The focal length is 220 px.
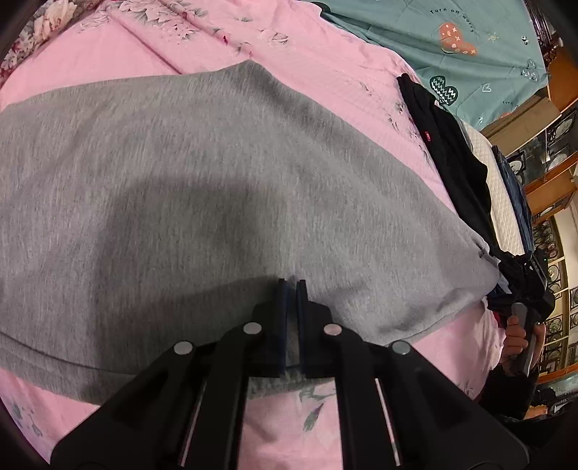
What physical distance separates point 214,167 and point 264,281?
0.222 ft

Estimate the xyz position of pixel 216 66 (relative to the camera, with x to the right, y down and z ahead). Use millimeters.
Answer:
(-71, -161, 167)

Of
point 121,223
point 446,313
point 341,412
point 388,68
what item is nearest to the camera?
point 341,412

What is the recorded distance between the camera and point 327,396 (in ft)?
0.34

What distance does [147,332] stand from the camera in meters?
0.08

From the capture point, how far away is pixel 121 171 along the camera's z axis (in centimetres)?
8.9

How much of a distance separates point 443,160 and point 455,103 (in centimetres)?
46.7

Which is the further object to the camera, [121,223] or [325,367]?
[121,223]

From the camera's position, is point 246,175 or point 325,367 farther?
point 246,175

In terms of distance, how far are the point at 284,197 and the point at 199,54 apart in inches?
7.33

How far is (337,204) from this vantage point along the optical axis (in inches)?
6.01

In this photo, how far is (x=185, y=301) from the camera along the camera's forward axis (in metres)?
0.09

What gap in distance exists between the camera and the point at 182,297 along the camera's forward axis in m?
0.09

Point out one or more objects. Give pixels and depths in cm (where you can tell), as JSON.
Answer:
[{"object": "pink floral bedsheet", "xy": [325, 65], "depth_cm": 26.4}, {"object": "black garment", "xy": [451, 152], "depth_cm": 38.5}, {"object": "teal quilt", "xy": [451, 36]}]

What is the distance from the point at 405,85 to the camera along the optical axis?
14.85 inches

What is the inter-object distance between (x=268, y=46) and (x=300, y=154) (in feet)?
0.65

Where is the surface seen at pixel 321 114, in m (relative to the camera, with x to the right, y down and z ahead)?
(0.028, -0.099, 0.171)

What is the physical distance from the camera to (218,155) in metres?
0.12
